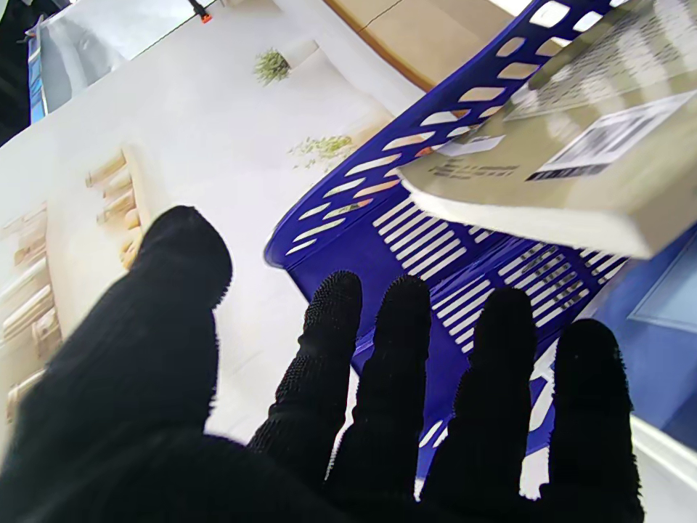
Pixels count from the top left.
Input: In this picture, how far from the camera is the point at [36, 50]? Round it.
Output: Its depth is about 232 cm.
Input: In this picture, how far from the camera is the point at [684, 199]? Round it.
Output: Its depth is about 6 cm.
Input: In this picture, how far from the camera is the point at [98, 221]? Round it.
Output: Its depth is about 75 cm.
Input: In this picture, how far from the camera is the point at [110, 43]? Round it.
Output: Its depth is about 213 cm.
